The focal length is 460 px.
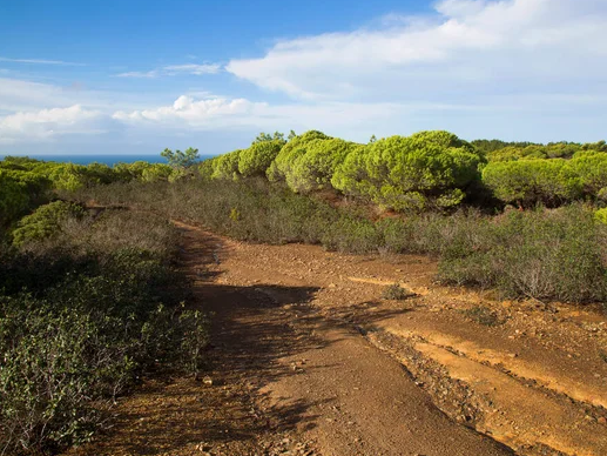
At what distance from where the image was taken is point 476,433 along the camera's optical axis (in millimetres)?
3854

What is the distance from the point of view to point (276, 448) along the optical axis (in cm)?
362

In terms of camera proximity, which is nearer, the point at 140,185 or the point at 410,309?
the point at 410,309

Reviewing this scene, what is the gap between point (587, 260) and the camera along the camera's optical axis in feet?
21.2

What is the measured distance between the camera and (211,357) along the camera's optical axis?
5565 mm

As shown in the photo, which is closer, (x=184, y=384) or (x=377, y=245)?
(x=184, y=384)

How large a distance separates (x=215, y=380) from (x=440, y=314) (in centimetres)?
357

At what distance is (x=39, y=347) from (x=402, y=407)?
317 cm

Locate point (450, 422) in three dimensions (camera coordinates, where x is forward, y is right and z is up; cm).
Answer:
(402, 130, -173)

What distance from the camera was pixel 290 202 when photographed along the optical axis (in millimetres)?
16652

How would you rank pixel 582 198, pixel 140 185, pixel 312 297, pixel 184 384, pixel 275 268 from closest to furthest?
pixel 184 384 → pixel 312 297 → pixel 275 268 → pixel 582 198 → pixel 140 185

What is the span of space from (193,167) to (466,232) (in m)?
27.4

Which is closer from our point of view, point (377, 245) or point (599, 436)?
point (599, 436)

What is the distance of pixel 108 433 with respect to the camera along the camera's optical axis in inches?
144

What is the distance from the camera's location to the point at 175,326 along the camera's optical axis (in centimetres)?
549

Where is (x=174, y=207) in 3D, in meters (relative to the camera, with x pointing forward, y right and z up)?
(20.68, -5.76, 0.92)

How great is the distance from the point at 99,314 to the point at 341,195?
48.8ft

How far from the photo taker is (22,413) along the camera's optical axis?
335 centimetres

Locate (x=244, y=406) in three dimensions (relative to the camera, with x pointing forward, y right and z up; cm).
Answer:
(434, -55, -168)

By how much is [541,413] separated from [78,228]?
36.4ft

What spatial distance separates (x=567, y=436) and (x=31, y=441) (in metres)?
4.16

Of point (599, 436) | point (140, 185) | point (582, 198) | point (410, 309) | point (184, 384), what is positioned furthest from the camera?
point (140, 185)

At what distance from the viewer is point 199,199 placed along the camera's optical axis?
1987 cm
